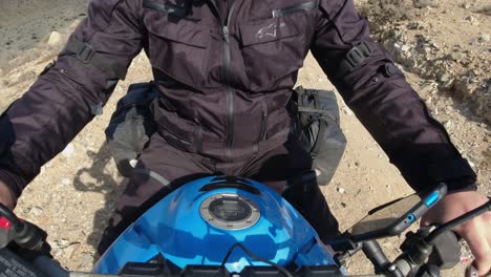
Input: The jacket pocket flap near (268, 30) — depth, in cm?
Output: 193.3cm or so.
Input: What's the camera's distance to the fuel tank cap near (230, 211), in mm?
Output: Around 1502mm.
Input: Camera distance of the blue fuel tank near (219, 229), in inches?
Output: I'd estimate 57.4in.
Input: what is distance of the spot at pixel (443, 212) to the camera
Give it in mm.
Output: 1529mm, roughly.
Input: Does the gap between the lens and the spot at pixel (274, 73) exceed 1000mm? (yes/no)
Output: Yes
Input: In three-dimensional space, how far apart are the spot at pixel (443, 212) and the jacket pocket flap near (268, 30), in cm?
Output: Straight line: 66.1cm.
